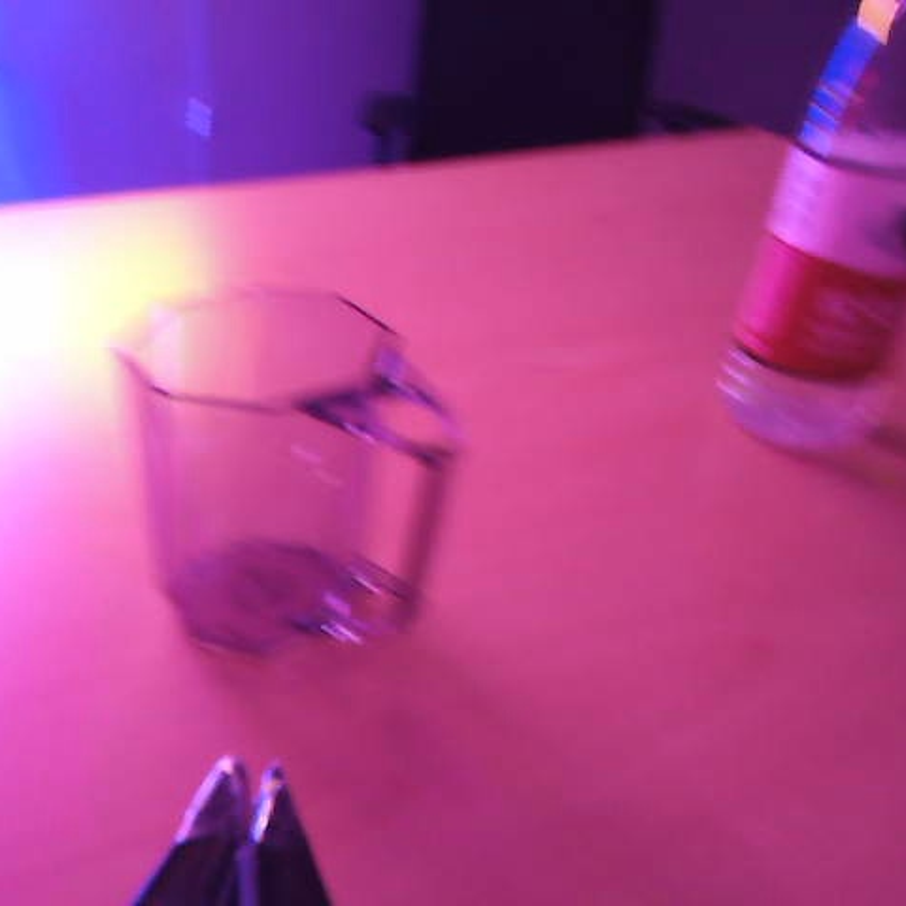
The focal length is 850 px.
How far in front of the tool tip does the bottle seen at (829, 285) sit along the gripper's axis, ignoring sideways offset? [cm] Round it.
28 centimetres
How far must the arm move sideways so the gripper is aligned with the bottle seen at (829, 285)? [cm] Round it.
Right 21 centimetres
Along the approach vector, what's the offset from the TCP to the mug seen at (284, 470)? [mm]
142 millimetres
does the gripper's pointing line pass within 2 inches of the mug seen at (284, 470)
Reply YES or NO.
YES
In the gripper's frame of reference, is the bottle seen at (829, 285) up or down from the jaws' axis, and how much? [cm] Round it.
Down 3 centimetres
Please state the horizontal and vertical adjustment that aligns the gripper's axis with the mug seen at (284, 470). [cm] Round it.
Left 1 centimetre / down 4 centimetres
